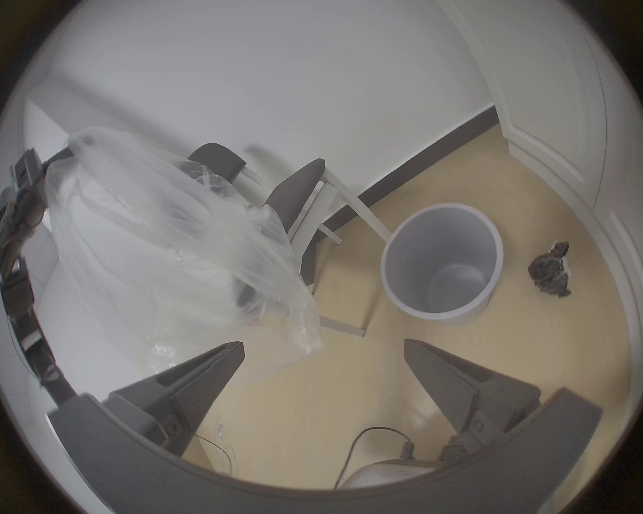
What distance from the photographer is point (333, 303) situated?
2.501 feet

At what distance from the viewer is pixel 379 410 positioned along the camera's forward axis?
39.6cm

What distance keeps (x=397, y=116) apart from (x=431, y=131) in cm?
17.0

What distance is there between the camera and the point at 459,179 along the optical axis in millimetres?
527

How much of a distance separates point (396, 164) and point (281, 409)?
127.9cm

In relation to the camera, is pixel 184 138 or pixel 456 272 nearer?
pixel 456 272

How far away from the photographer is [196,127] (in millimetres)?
547

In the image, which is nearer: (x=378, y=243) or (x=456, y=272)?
(x=456, y=272)

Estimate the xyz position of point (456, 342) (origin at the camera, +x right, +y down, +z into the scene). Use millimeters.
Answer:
(351, 216, 348)

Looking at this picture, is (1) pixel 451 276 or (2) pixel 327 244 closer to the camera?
(1) pixel 451 276

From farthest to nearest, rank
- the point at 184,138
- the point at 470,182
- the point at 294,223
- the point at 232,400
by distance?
the point at 232,400, the point at 184,138, the point at 470,182, the point at 294,223

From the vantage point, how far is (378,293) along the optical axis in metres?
0.61

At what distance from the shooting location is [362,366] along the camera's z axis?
51.6cm

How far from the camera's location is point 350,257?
0.82 m

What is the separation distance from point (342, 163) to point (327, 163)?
2.71 inches

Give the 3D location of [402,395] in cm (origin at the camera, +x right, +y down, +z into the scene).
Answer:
(22.8, 38.5, 37.8)

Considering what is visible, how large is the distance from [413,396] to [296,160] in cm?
95.0

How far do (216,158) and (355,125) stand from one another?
55.9cm

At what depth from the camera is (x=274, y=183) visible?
795 millimetres

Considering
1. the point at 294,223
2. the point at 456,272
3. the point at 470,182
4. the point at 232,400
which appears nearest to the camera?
the point at 294,223

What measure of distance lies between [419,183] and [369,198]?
10.05 inches

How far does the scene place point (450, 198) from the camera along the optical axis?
0.53 m

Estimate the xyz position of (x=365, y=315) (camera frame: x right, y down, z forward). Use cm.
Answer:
(16.4, 21.0, 61.2)
